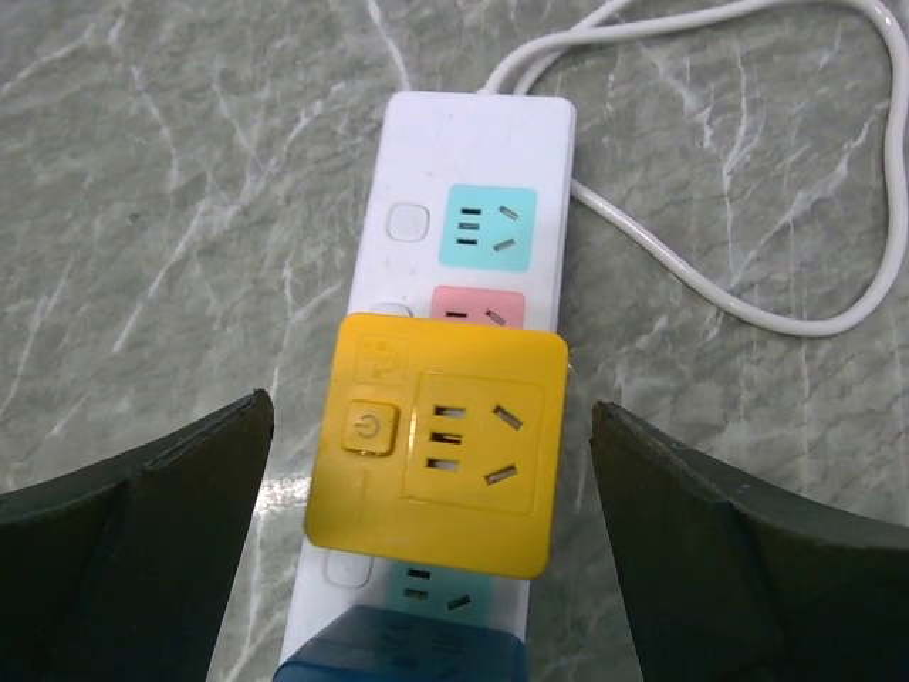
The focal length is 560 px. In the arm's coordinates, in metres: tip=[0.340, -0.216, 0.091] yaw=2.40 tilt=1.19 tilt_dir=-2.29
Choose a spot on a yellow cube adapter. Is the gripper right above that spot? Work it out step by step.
Yellow cube adapter: at (436, 462)
Where the gripper would land: (430, 410)
Offset right in the picture ≈ 0.003 m
Offset up in the picture ≈ -0.015 m
Picture right, in the arm's axes = (cos(yaw), sin(yaw)) = (cos(2.40), sin(2.40)) = (-0.737, 0.675)
Picture up, in the arm's axes = (-sin(yaw), cos(yaw)) = (-0.675, -0.737)
Move = offset right × picture right + offset up × picture up = 0.003 × (-0.737, 0.675) + (-0.015) × (-0.675, -0.737) = (0.008, 0.013) m
New position = tip + move = (0.340, -0.216) + (0.008, 0.013) = (0.348, -0.203) m
Length of the move = √(0.008² + 0.013²) = 0.015 m
Lined up (within 0.02 m)? 0.015 < 0.02, so yes
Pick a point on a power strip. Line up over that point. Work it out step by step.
Power strip: at (462, 242)
Where the gripper would land: (430, 410)
Offset right in the picture ≈ 0.006 m
Offset up in the picture ≈ 0.072 m
Picture right, in the arm's axes = (cos(yaw), sin(yaw)) = (cos(2.40), sin(2.40)) = (-0.737, 0.675)
Picture up, in the arm's axes = (-sin(yaw), cos(yaw)) = (-0.675, -0.737)
Move = offset right × picture right + offset up × picture up = 0.006 × (-0.737, 0.675) + 0.072 × (-0.675, -0.737) = (-0.053, -0.049) m
New position = tip + move = (0.340, -0.216) + (-0.053, -0.049) = (0.287, -0.265) m
Length of the move = √((-0.053)² + (-0.049)²) = 0.072 m
Lined up to begin with (within 0.02 m)? 0.072 ≥ 0.02, so no
